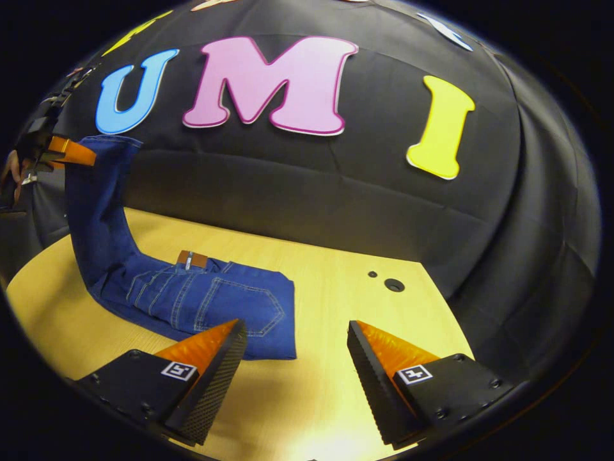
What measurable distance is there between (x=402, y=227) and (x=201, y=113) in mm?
594

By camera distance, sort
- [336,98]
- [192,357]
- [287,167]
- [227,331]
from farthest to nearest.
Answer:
[287,167]
[336,98]
[227,331]
[192,357]

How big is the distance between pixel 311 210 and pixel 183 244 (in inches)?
13.80

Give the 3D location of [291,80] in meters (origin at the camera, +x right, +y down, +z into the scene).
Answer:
(-0.024, -0.350, 0.312)

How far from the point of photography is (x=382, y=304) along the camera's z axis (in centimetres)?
38.4

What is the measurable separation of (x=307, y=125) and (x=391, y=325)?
1.561 feet

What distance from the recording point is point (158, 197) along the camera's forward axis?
0.519 meters

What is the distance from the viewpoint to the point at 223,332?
4.30 inches

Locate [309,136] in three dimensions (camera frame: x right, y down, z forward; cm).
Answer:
(0.8, -22.3, 38.5)

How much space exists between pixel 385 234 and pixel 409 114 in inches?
13.77

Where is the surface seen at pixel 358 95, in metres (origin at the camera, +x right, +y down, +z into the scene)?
(0.110, -0.314, 0.323)

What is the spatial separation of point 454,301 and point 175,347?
830 mm

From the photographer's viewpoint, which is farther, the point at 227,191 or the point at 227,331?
the point at 227,191

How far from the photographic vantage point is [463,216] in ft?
1.481

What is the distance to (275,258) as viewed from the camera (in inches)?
19.38

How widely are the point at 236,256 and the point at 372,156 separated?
0.408m

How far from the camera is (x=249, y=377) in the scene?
19.7cm

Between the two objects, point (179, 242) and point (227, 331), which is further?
point (179, 242)

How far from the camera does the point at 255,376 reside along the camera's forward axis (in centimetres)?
20.2

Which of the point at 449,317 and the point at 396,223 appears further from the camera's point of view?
the point at 396,223

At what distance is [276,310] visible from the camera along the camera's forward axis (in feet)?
0.940

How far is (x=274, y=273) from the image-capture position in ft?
1.267

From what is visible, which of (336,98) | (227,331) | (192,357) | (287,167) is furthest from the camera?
(287,167)
